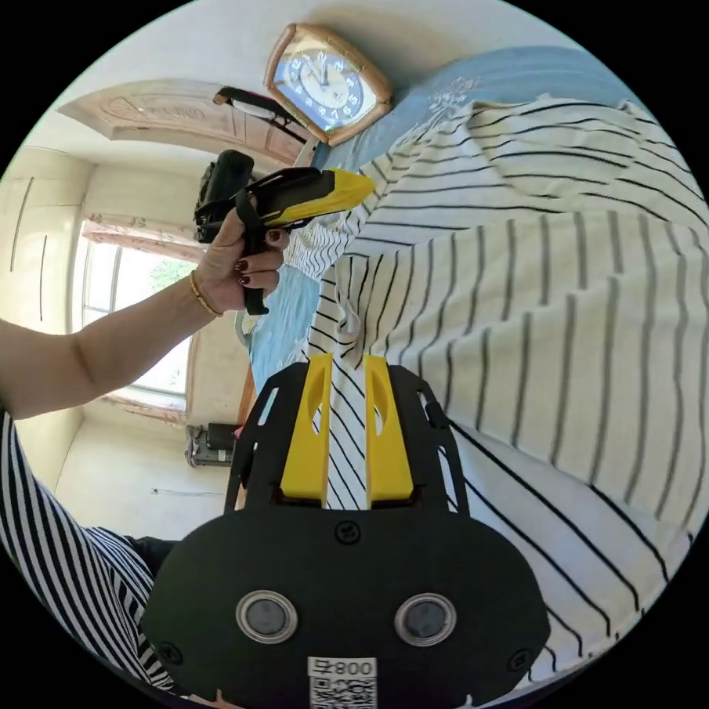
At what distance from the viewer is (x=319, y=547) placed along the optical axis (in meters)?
0.039

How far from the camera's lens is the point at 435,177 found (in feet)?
0.635

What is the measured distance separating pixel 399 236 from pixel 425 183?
0.074 metres

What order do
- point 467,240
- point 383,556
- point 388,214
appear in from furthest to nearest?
point 388,214 → point 467,240 → point 383,556

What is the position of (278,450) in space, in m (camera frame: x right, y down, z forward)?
(-0.026, 0.033, 0.068)

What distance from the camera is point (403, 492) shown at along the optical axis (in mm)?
58

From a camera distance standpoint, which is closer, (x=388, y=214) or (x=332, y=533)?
(x=332, y=533)

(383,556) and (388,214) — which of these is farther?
(388,214)

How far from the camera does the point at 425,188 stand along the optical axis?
0.203 m

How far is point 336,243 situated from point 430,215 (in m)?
0.201

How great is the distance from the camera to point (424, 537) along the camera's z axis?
0.136 feet

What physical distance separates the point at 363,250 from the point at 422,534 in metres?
0.297

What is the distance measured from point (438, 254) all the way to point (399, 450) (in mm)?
182

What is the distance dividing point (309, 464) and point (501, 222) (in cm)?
20.8

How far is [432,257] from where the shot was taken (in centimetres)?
19.0

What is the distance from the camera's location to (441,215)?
0.187 meters

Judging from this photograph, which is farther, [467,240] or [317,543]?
[467,240]

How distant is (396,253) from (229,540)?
26.1 cm

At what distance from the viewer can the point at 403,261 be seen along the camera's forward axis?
218 mm

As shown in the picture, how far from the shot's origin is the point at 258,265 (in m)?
0.190

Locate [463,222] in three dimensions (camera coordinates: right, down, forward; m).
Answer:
(0.100, -0.121, 0.166)

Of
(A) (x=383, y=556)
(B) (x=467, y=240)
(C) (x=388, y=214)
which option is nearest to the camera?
(A) (x=383, y=556)

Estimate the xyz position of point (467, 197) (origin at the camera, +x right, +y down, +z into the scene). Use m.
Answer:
(0.109, -0.151, 0.163)
